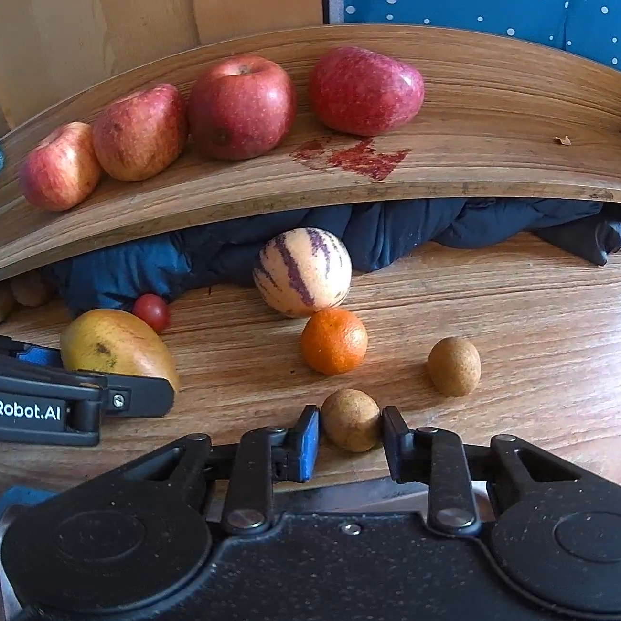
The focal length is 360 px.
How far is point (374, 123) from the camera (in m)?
0.179
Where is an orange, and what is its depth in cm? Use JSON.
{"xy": [335, 337], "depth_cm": 16.8}
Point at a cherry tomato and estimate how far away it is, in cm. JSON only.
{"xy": [151, 309], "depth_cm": 19.2}
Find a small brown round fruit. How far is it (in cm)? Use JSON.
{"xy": [454, 367], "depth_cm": 16.0}
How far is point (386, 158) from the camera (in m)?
0.183
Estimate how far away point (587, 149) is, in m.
0.205
